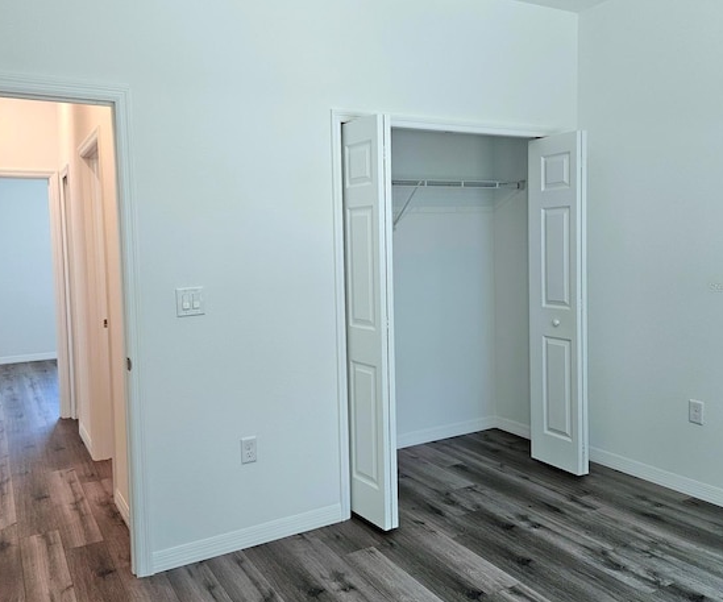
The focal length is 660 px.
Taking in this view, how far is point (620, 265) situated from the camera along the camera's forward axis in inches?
155

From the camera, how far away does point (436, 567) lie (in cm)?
292

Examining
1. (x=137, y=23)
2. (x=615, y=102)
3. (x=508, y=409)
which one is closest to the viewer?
(x=137, y=23)

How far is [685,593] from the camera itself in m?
2.69

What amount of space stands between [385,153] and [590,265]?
5.68 feet

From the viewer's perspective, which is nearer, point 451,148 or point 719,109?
point 719,109

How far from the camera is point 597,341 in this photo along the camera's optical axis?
4.13 meters

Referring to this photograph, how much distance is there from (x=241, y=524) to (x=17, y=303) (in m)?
6.51

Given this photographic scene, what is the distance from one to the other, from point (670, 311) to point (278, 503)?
7.71ft

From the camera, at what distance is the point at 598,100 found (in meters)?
4.01

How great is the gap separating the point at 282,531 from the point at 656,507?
1.94 metres

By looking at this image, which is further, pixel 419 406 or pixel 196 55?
pixel 419 406

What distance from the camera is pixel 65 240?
5.24 metres

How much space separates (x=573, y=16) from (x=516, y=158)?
0.96 m

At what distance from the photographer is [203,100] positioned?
9.43 ft

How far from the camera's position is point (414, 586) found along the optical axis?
9.06 ft

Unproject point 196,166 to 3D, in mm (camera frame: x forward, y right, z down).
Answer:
(2879, -728, -594)

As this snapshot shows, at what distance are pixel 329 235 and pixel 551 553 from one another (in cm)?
180

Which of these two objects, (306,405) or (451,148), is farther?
(451,148)

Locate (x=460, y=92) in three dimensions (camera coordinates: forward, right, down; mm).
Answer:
(3634, 545, -1150)

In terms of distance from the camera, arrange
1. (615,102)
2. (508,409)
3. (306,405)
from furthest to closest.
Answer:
(508,409) > (615,102) > (306,405)

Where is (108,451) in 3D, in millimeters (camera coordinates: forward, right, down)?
(4477, -1731, 1027)

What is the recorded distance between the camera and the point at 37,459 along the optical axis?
450 cm
